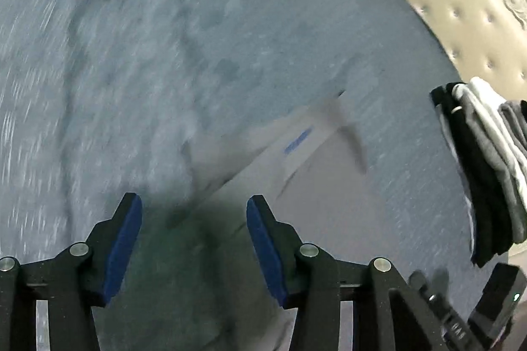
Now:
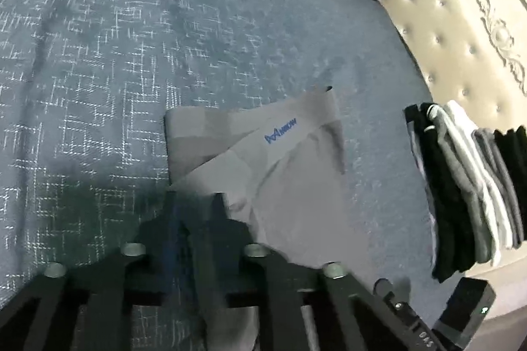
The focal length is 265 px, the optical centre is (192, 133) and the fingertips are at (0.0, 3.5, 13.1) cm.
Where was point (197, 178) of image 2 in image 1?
[220, 196]
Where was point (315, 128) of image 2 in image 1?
[330, 133]
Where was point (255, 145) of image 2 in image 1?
[272, 159]
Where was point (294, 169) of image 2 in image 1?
[312, 176]
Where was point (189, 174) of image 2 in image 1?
[212, 194]
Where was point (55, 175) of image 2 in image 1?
[95, 205]
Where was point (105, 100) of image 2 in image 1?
[131, 137]
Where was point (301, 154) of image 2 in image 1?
[318, 161]
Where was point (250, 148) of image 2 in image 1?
[267, 162]
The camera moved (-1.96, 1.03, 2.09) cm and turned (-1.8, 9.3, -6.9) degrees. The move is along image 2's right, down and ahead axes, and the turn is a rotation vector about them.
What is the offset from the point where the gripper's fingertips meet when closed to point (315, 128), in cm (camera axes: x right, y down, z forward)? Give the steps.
In image 1: (330, 133)
Lens distortion: too large to triangulate
Estimated depth ≈ 23.4 cm
Right of the camera ≈ 11.8 cm
Down from the camera ≈ -0.6 cm
From the fingertips = (right, down, depth) - fingertips = (11.8, -0.6, 23.4) - (0.0, 3.5, 13.1) = (11.8, -4.1, 10.3) cm
Would the fingertips close on that exact spot? no
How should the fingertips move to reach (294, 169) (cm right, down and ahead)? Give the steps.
In image 1: (312, 176)
Lens distortion: too large to triangulate
Estimated depth ≈ 21.2 cm
Right of the camera ≈ 8.7 cm
Down from the camera ≈ 3.0 cm
From the fingertips = (right, down, depth) - fingertips = (8.7, 3.0, 21.2) - (0.0, 3.5, 13.1) = (8.7, -0.5, 8.1) cm
Would the fingertips close on that exact spot? no
